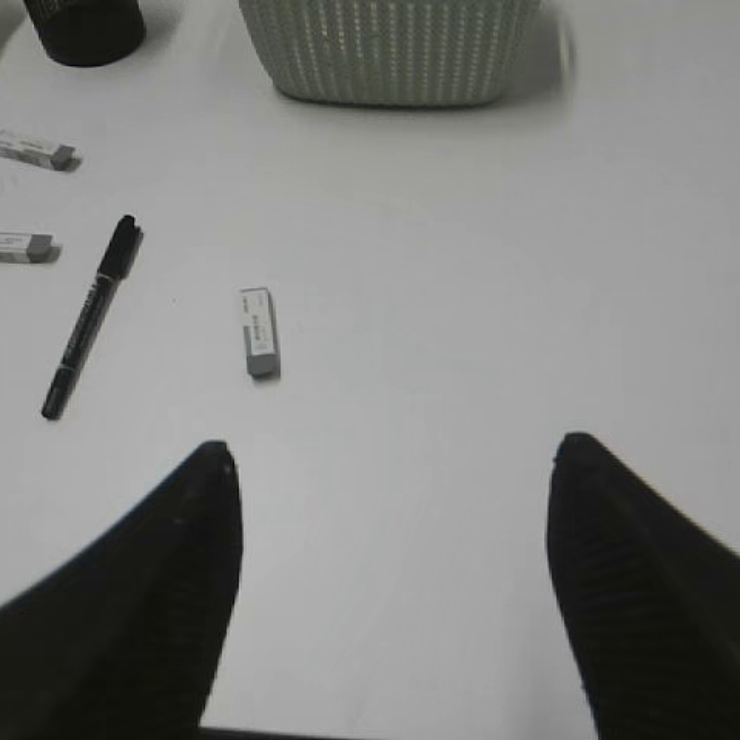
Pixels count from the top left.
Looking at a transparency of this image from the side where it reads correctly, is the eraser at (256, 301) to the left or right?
left
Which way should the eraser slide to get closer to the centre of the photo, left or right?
right
